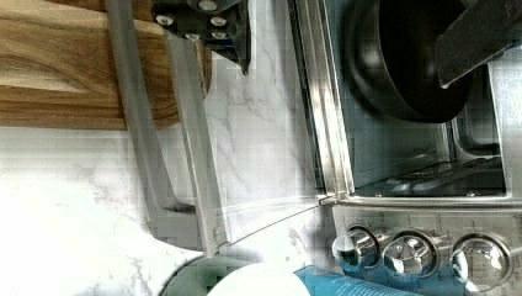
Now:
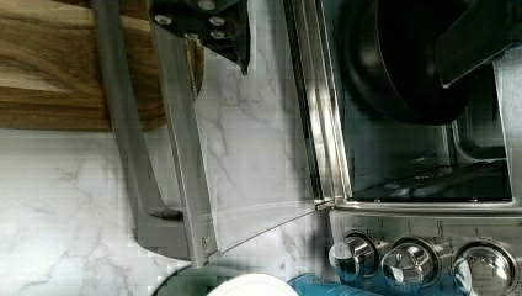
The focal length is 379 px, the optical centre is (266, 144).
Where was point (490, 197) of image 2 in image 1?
[486, 192]
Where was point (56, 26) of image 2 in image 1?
[73, 30]
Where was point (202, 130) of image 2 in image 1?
[210, 128]
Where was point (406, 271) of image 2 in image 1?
[406, 263]
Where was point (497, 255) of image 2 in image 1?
[493, 247]
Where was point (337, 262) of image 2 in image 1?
[340, 254]
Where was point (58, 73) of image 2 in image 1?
[76, 74]
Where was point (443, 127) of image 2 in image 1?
[443, 126]
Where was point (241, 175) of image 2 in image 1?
[248, 171]
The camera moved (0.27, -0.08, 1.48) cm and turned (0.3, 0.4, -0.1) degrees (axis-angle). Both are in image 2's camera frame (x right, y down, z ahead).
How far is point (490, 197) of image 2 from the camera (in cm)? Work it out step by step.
Same point in image 1: (486, 192)
Lens distortion: small
Corrected for the turn = (486, 192) rotated by (-0.3, -0.4, 0.1) degrees = (483, 194)
Shift in x = 483 − 490 = -7 px, too small to triangulate
Depth by eye ≈ 27.9 cm
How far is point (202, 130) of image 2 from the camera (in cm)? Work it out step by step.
Same point in image 1: (210, 128)
Lens distortion: small
Corrected for the turn = (210, 128) rotated by (-0.3, -0.4, 0.1) degrees = (207, 130)
Shift in x = 207 − 202 = 5 px, too small to triangulate
Depth by eye ≈ 33.7 cm
